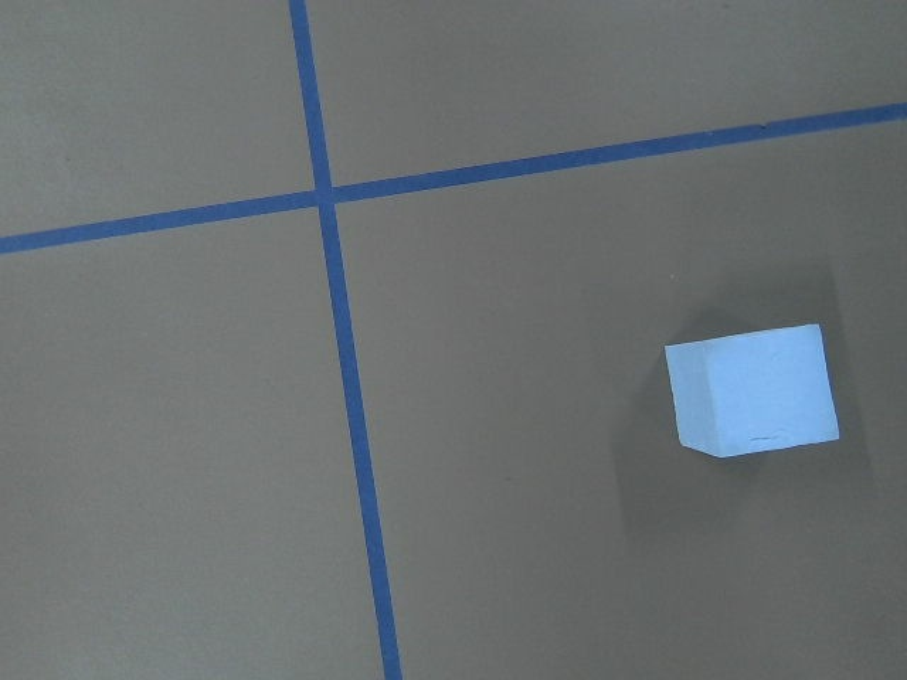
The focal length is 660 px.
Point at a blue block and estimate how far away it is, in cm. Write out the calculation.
Location: (751, 390)
Endpoints: (675, 405), (828, 380)
Size in pixels = √((828 - 675)² + (405 - 380)²) = 155 px
Real size ≈ 7.9 cm
Depth = focal length × real size / size in pixels = 660 × 7.9 / 155 = 33.6 cm
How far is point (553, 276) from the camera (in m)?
0.394
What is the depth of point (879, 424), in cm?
39.0
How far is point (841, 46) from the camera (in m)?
0.398
